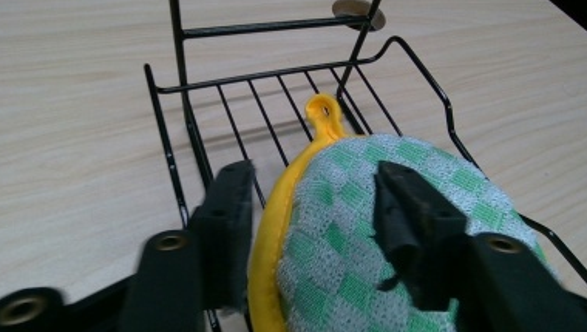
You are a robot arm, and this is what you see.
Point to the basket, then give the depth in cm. (190, 152), 19.5 cm
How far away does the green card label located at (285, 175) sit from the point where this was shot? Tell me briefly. This photo doesn't show any green card label.
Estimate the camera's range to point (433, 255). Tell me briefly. Measured from the camera, point (433, 255) is 7.2 cm away.
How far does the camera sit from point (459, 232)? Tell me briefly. In this image, the depth of point (459, 232) is roughly 7.1 cm.
